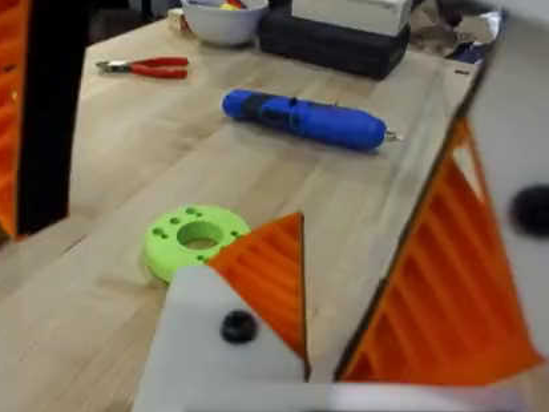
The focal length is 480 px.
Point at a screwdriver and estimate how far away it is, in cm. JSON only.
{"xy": [305, 117], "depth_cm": 57.9}
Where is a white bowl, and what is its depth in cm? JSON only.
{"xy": [221, 12], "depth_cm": 78.6}
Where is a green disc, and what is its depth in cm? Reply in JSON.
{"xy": [197, 238], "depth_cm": 42.4}
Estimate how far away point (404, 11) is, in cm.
79.3
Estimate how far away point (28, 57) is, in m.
0.134
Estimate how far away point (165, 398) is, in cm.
10.7
